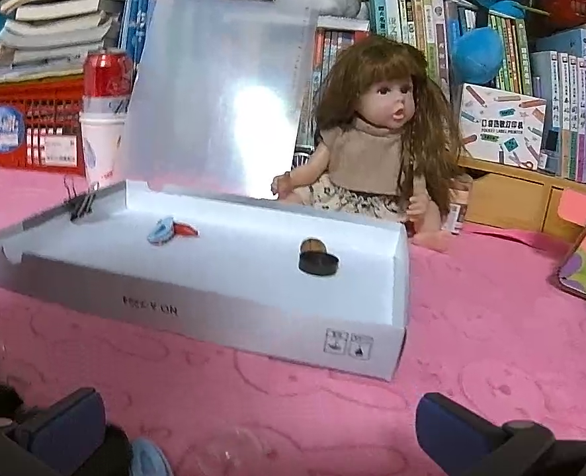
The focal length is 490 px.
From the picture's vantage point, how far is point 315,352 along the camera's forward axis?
0.28 meters

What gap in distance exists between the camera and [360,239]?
0.48m

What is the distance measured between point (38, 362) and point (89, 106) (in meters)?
0.44

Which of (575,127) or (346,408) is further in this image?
(575,127)

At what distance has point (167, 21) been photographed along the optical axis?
620 millimetres

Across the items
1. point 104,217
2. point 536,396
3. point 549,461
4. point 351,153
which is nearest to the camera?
point 549,461

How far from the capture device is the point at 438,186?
553 mm

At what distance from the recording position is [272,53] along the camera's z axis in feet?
2.02

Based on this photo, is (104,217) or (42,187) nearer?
(104,217)

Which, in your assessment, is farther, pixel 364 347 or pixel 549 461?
pixel 364 347

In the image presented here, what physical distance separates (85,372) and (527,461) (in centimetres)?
23.7

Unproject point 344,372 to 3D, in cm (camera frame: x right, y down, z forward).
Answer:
(3.1, 7.9, 28.2)

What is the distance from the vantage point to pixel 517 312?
39.5 cm

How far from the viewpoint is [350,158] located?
0.58 meters

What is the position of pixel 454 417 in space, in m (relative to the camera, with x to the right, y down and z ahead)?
(0.038, 0.042, 0.106)

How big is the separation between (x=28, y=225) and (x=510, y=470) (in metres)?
0.40

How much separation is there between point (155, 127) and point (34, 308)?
0.36 meters

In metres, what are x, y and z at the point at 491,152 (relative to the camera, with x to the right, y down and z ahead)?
(0.263, -0.116, 0.612)

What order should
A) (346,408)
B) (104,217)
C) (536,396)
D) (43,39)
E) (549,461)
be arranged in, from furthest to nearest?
(43,39) > (104,217) > (536,396) > (346,408) > (549,461)

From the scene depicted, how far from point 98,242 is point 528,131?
1.768ft

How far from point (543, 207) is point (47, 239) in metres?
0.59

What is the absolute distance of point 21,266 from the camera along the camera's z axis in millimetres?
307

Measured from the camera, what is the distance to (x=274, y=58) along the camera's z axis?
0.62 metres
